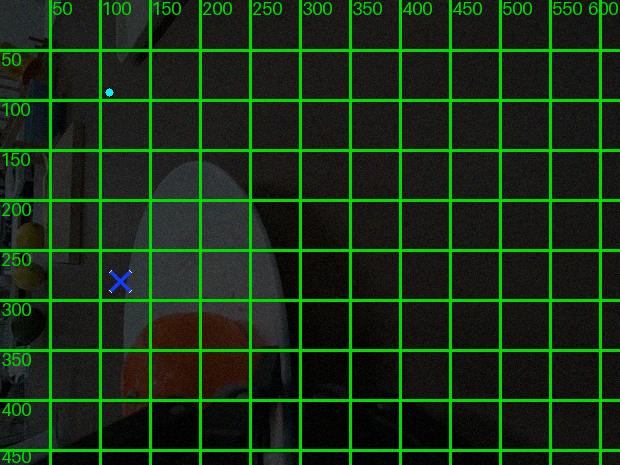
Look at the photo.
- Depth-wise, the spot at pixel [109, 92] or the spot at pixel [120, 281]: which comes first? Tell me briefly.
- The spot at pixel [120, 281].
